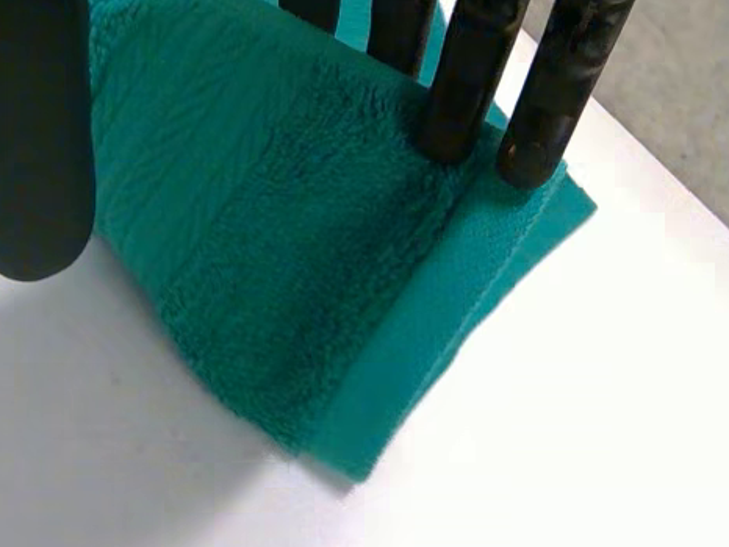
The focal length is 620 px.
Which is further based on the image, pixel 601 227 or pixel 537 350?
pixel 601 227

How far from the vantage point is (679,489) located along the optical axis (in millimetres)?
277

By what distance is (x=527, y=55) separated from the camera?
57.7 centimetres

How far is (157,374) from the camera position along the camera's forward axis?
0.152 meters

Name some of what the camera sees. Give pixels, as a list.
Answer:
- flat woven band (416, 333)

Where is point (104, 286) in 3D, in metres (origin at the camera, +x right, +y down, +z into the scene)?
(-0.067, 0.004, 0.155)

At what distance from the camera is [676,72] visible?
23.41 inches

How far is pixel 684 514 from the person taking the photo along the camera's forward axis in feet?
0.880

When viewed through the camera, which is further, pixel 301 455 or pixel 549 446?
pixel 549 446

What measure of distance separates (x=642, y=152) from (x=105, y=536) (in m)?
0.604

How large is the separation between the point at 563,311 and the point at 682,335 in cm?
11.7

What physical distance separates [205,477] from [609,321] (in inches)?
9.83

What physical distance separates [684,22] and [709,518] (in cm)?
47.1

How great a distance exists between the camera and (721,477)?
0.998 ft

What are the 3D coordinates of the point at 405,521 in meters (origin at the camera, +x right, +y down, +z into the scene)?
(0.011, 0.069, 0.178)

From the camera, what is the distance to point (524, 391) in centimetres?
25.0

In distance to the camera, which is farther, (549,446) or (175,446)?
(549,446)

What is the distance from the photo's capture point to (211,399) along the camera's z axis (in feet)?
0.515
